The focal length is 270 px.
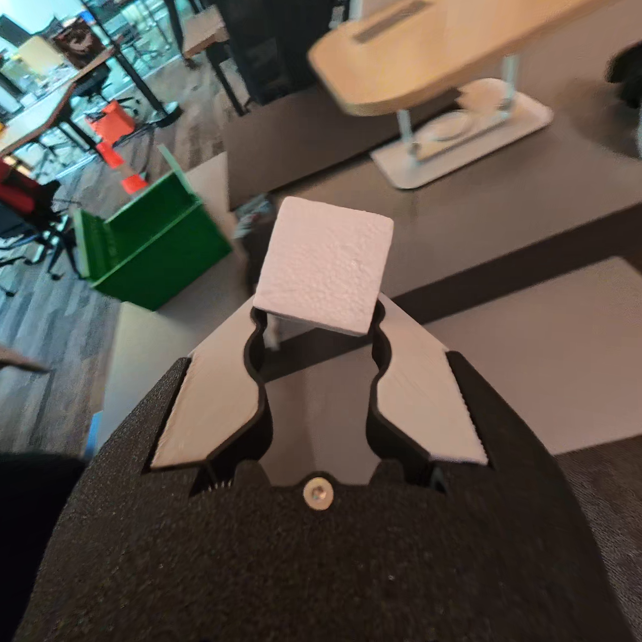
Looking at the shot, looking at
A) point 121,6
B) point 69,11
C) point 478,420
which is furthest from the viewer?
point 121,6

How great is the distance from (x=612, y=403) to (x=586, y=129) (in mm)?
351

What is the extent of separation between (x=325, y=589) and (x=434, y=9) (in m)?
0.389

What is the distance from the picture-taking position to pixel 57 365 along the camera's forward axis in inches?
71.62

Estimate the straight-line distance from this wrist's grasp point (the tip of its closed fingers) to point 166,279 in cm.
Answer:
39.6

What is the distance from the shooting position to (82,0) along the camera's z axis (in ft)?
7.847

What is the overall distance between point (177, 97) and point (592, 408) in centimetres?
494.7

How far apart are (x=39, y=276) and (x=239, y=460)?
3608mm

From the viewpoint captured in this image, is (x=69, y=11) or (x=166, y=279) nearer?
(x=166, y=279)

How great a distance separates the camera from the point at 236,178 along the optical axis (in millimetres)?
559

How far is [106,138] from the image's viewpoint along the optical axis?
11.339 ft

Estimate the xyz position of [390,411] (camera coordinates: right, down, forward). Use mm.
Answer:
(19, 24, 73)

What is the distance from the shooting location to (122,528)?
0.050 metres

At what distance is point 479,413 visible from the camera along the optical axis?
72mm

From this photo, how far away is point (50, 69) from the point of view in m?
2.896

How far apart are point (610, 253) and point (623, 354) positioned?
0.359ft

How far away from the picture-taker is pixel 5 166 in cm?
179.4

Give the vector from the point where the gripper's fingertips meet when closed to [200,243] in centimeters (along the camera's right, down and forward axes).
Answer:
(-19.6, -11.2, 28.4)

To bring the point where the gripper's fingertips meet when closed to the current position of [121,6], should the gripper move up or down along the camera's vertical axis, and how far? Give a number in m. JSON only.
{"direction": "up", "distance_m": 4.608}

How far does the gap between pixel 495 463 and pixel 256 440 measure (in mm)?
57

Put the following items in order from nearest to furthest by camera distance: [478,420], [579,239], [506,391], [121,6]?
[478,420] < [506,391] < [579,239] < [121,6]

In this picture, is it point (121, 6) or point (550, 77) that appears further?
point (121, 6)

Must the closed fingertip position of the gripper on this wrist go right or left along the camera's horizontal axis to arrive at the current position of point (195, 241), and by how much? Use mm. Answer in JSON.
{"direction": "left", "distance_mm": 200}

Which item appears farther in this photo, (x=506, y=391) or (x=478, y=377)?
(x=506, y=391)

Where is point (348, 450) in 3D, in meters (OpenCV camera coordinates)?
(0.028, 0.134, 0.279)

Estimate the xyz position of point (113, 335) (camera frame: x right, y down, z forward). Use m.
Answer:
(-1.369, 0.094, 1.774)

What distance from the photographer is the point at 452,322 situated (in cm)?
29.9
